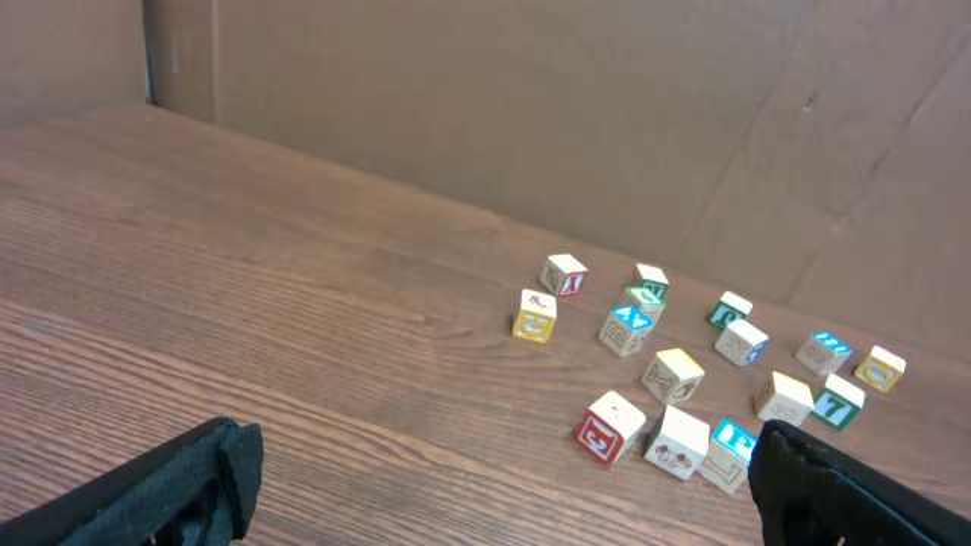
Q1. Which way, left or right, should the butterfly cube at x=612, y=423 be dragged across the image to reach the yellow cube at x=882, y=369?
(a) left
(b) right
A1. (b) right

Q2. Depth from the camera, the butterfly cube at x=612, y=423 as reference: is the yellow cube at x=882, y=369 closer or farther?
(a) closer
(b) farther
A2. (b) farther

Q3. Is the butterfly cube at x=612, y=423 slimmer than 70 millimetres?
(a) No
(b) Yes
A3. (b) Yes

